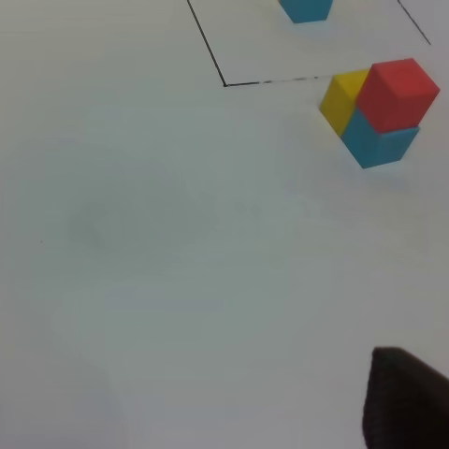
I'd like the distance from the camera to the yellow block near (338, 107).
A) 49.5cm
B) 86.6cm
A)
Could you tell me how long the yellow block near (338, 107) is in the real world?
A) 4.8cm
B) 33.4cm
C) 17.5cm
D) 9.2cm
A)
Give your best guess for how wide the red block near (398, 93) is.
A) 5.2cm
B) 2.7cm
A)
